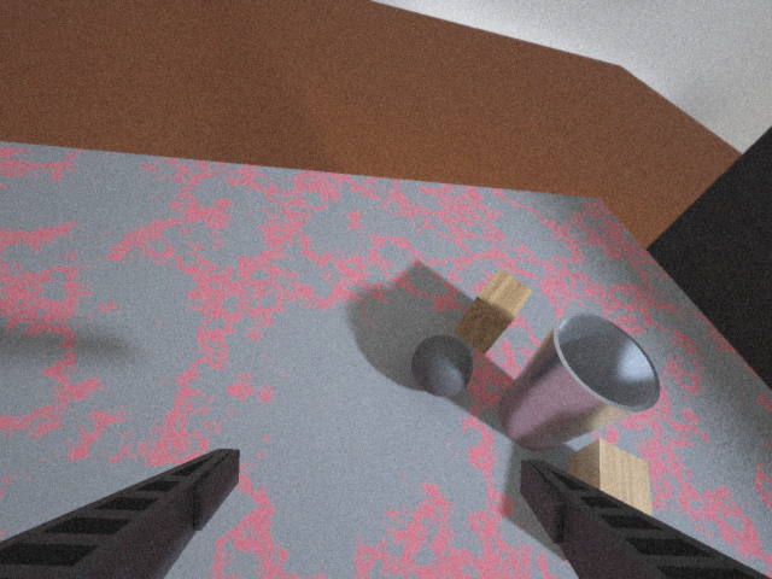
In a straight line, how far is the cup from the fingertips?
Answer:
About 145 mm straight-line.
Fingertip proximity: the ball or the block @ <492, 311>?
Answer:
It's the ball that's closer.
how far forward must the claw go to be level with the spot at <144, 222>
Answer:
Roughly 195 mm ahead of the tips.
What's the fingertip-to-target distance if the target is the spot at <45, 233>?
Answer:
Roughly 310 mm.
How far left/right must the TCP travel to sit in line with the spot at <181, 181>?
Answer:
184 mm to the left or so.
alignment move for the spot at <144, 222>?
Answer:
192 mm to the left and 111 mm up, then it's aligned.
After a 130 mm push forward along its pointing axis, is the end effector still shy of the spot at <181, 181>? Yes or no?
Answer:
Yes.
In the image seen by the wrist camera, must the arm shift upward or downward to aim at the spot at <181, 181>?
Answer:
In the picture, up.
